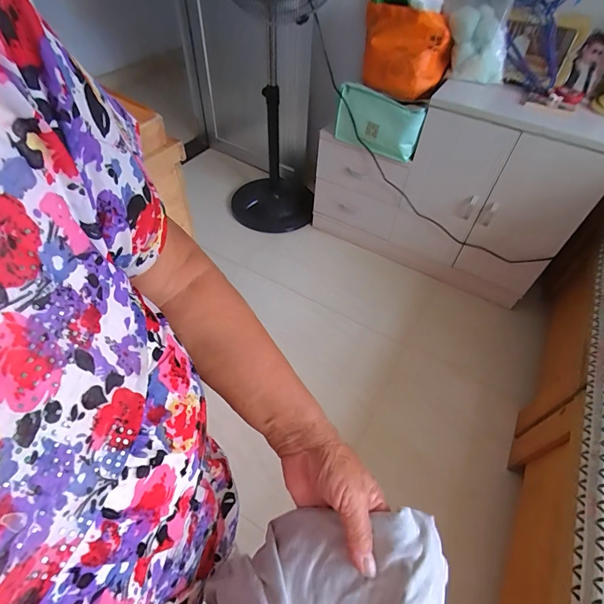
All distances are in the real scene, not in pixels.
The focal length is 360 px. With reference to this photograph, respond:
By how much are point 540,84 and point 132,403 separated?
4.963ft

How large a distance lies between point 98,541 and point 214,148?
7.980 ft

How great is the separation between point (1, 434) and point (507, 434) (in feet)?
4.62

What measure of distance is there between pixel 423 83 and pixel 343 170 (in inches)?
15.94

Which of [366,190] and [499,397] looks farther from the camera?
[366,190]

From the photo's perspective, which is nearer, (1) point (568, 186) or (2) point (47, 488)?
(2) point (47, 488)

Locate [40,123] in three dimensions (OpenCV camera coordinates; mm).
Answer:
(-111, -75, 154)

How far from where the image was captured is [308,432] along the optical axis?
30.7 cm

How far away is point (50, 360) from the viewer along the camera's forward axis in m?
0.16

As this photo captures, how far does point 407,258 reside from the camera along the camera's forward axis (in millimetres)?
1635

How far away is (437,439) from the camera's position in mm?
1208

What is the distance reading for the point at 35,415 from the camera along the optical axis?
15.0cm

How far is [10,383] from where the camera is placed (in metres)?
0.14

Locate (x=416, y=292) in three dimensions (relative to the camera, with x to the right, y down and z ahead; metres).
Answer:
(0.495, -0.041, 1.575)

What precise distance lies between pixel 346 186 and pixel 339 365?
0.75 metres

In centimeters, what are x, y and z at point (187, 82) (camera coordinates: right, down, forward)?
(-68.5, -131.4, 218.0)

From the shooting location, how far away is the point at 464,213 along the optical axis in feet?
4.39

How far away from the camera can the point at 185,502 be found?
229 millimetres

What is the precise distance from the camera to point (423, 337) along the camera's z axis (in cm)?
149.3

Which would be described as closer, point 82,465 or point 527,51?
point 82,465

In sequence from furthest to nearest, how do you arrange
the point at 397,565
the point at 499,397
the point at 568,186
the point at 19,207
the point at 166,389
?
the point at 499,397
the point at 568,186
the point at 397,565
the point at 166,389
the point at 19,207

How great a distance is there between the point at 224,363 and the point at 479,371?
133.3 centimetres

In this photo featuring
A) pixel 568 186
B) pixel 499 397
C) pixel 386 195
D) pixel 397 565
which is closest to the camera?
pixel 397 565
